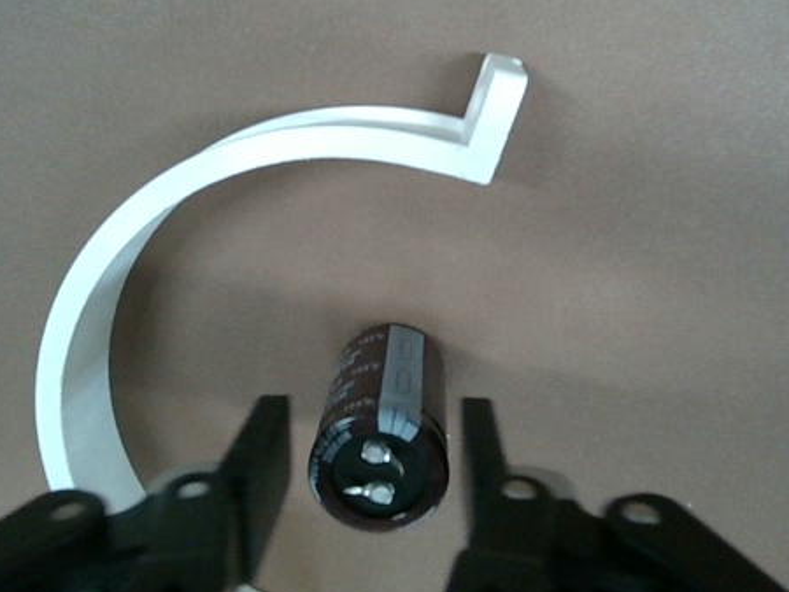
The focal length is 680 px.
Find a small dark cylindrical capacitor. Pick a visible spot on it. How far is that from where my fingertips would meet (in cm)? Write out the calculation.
Where the fingertips would meet: at (373, 460), depth: about 16.4 cm
Small dark cylindrical capacitor: at (377, 459), depth: about 13.8 cm
Ahead = object depth - fingertip depth = 13.8 - 16.4 = -2.6 cm
Right of the fingertips: about 0.3 cm
Down from the fingertips: about -1.0 cm
Straight-line distance = sqrt(ahead^2 + right^2 + down^2) = sqrt((-2.6)^2 + 0.3^2 + (-1.0)^2) = 2.8 cm
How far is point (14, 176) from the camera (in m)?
0.174
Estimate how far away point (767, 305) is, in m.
0.175
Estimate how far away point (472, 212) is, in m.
0.172
